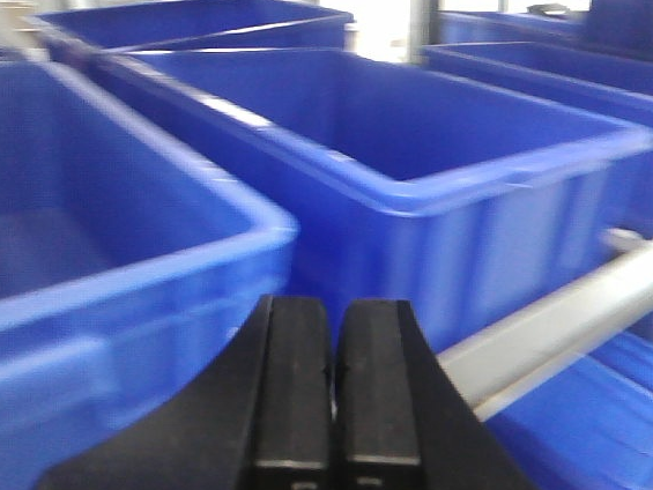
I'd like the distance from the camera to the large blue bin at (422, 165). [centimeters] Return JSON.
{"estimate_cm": 76.4}
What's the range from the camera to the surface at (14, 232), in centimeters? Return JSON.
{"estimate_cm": 62.0}
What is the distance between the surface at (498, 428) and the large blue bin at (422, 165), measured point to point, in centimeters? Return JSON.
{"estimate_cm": 45.8}
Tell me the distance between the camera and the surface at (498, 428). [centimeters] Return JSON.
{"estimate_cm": 94.2}
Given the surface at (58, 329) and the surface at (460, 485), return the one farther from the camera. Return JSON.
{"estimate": "surface at (58, 329)"}
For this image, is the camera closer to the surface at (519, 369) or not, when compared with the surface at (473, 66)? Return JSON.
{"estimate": true}
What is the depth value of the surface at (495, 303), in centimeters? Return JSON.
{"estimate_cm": 51.2}
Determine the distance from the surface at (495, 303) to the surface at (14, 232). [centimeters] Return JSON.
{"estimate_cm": 50.2}
